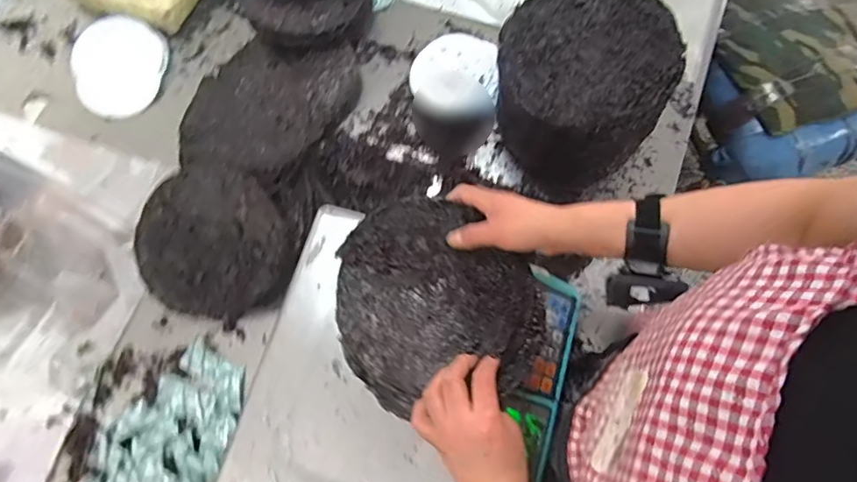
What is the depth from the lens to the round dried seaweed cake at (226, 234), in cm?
70.8
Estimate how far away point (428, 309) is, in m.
0.510
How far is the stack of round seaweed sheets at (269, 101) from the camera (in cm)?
77.7
